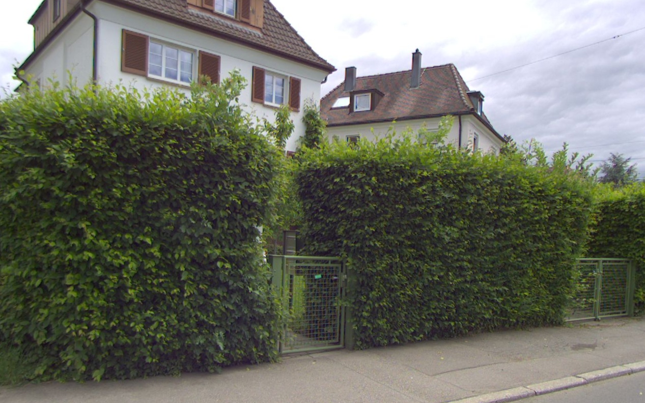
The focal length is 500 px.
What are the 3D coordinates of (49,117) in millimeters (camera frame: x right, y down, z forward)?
(-2509, -744, 4486)

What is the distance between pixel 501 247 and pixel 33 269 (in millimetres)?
6451

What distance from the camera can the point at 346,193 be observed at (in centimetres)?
654

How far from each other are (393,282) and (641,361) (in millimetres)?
3441

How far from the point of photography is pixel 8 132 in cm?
443

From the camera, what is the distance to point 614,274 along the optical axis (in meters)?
11.4

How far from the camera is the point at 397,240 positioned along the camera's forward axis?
681 centimetres

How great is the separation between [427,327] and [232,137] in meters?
4.04

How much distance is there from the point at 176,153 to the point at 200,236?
0.83 meters

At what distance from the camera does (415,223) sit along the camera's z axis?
22.5 feet

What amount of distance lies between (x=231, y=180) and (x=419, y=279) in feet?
10.1

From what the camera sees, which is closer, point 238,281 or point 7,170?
point 7,170

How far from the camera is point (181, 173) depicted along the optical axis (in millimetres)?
4941

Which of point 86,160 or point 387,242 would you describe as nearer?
point 86,160

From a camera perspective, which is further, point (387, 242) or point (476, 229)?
point (476, 229)

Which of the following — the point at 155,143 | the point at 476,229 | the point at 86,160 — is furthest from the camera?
the point at 476,229

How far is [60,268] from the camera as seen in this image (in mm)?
4526

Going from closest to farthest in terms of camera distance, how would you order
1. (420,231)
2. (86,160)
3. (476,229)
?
(86,160), (420,231), (476,229)

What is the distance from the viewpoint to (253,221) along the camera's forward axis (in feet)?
18.7

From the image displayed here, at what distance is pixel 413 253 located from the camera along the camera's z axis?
23.0 ft

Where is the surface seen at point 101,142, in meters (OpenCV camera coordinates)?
(-2.05, -0.53, 4.56)

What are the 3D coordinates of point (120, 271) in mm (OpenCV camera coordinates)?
(-1925, 642, 4595)

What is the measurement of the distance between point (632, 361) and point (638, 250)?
5089 millimetres
